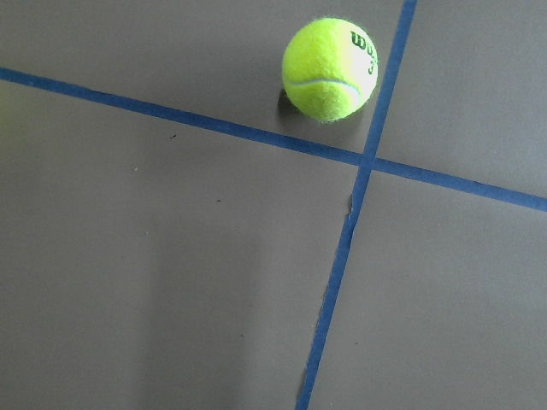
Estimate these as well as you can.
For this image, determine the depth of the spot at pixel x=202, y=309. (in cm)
33.5 cm

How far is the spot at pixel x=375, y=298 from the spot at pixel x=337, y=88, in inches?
6.8 in

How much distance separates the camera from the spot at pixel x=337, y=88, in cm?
26.0 cm

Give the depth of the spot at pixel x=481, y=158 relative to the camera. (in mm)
313 mm

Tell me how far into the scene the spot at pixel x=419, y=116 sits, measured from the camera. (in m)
0.314 m

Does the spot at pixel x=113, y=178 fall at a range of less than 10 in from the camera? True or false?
False

